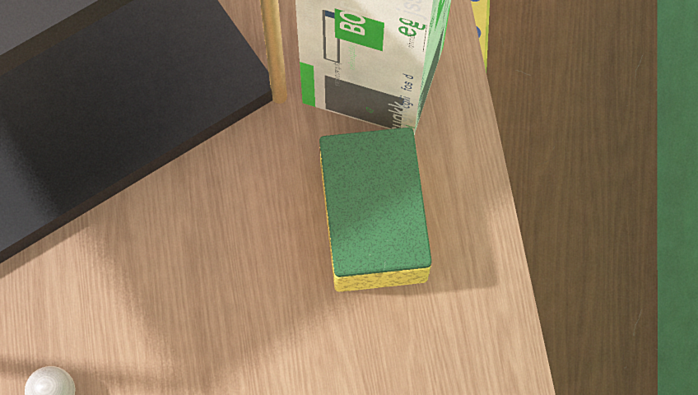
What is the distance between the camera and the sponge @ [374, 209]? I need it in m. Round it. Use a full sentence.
The range from the camera to the sponge @ [374, 209] is 0.75 meters.
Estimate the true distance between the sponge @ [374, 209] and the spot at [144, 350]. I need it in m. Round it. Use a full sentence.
The spot at [144, 350] lies at a distance from the sponge @ [374, 209] of about 0.16 meters.
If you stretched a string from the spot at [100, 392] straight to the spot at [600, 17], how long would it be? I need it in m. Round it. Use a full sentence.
From the spot at [100, 392] to the spot at [600, 17] it is 0.94 meters.
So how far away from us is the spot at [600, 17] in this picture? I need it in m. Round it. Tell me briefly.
The spot at [600, 17] is at a depth of 1.51 meters.
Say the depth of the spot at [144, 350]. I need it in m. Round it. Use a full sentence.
The picture puts the spot at [144, 350] at a depth of 0.76 meters.
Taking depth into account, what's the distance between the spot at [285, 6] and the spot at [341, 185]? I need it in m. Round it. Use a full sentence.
The distance separating the spot at [285, 6] and the spot at [341, 185] is roughly 0.15 meters.
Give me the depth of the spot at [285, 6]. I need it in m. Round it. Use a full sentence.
The picture puts the spot at [285, 6] at a depth of 0.84 meters.
